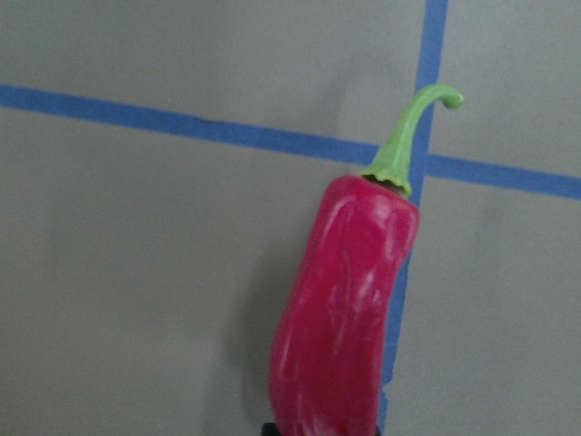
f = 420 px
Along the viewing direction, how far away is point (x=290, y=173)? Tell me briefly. Point (x=290, y=173) appears at a camera distance of 7.6in.
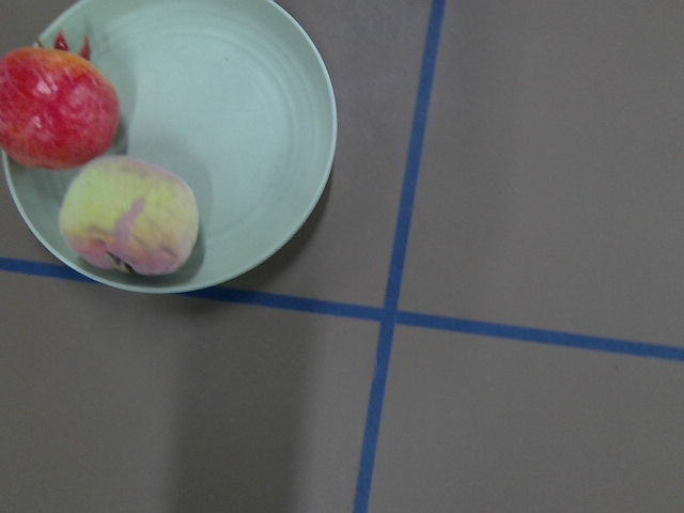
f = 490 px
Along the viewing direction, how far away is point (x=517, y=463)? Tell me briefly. Point (x=517, y=463) appears at a camera distance of 14.2in.
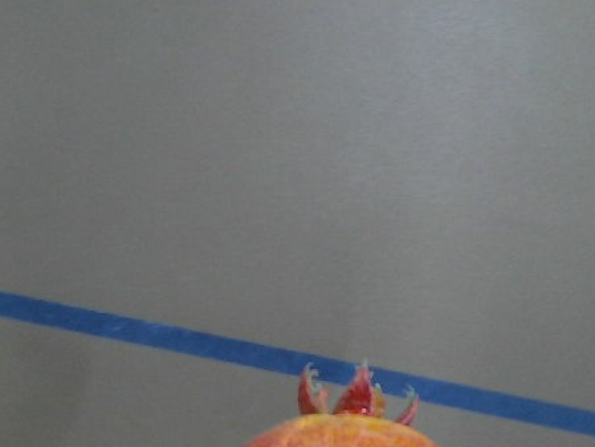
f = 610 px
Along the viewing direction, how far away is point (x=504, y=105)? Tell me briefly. Point (x=504, y=105) appears at a camera distance of 11.0in.
